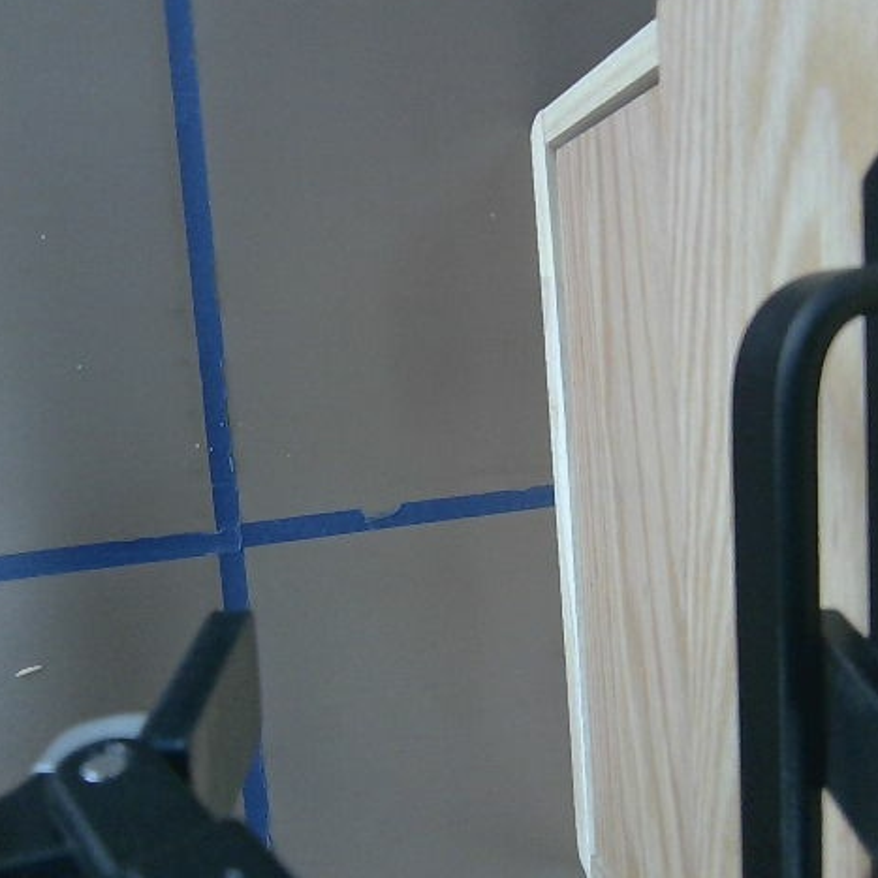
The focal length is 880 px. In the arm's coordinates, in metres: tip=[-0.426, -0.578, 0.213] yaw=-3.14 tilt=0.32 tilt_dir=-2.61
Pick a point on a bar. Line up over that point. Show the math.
Bar: pixel (779, 540)
Where the gripper would land: (356, 497)
Offset right in the picture: about 0.030 m
Offset up in the picture: about 0.022 m, ignoring height (the point only appears below the landing spot because of the viewpoint)
Picture right, in the arm's axes = (cos(yaw), sin(yaw)) = (cos(-3.14), sin(-3.14)) = (-1.000, -0.002)
Picture up, in the arm's axes = (-sin(yaw), cos(yaw)) = (0.002, -1.000)
Move = offset right * picture right + offset up * picture up = 0.030 * (-1.000, -0.002) + 0.022 * (0.002, -1.000) = (-0.030, -0.022) m
Target = tip + move = (-0.426, -0.578) + (-0.030, -0.022) = (-0.456, -0.600) m
Distance to move = sqrt((-0.030)^2 + (-0.022)^2) = 0.037 m
Lined up before the move (within 0.02 m)? 0.037 >= 0.02, so no
